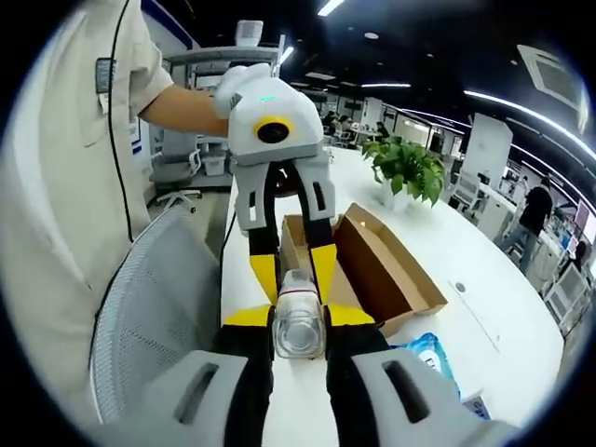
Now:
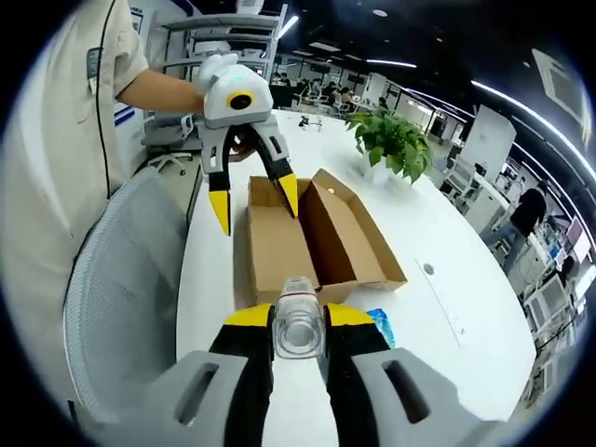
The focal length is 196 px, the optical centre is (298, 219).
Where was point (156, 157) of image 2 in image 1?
[165, 194]
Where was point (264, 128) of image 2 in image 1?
moved
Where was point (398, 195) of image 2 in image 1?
[416, 218]
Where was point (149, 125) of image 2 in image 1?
[156, 161]
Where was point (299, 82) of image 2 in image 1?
hidden
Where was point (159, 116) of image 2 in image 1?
[166, 152]
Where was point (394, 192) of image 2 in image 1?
[413, 216]
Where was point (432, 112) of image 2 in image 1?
[429, 129]
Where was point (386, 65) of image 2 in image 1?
[380, 88]
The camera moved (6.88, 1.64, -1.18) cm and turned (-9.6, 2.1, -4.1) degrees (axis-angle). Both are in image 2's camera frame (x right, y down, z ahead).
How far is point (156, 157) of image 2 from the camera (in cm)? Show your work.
In image 1: (165, 194)
Lens distortion: too large to triangulate
Depth: about 182.8 cm
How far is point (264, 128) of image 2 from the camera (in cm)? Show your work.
In image 1: it moved, so can't triangulate
Depth: about 21.6 cm
